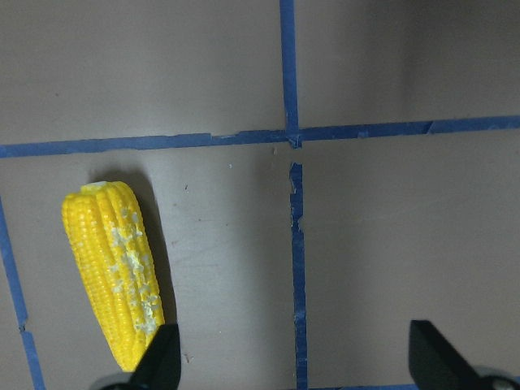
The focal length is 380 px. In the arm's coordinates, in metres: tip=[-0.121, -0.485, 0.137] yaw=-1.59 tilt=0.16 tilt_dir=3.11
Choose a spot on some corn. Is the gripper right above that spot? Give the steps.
Corn: at (101, 214)
Spot straight below the gripper: (278, 219)
Gap right in the picture: about -0.120 m
Gap up in the picture: about 0.020 m
Picture right, in the arm's axes = (cos(yaw), sin(yaw)) = (cos(-1.59), sin(-1.59)) = (-0.019, -1.000)
Picture up, in the arm's axes = (-sin(yaw), cos(yaw)) = (1.000, -0.019)
Move = gap right * picture right + gap up * picture up = -0.120 * (-0.019, -1.000) + 0.020 * (1.000, -0.019) = (0.022, 0.120) m
New position = tip + move = (-0.121, -0.485) + (0.022, 0.120) = (-0.099, -0.365) m
Distance to move = sqrt(0.022^2 + 0.120^2) = 0.122 m
Lined up (within 0.02 m)? 0.122 >= 0.02, so no
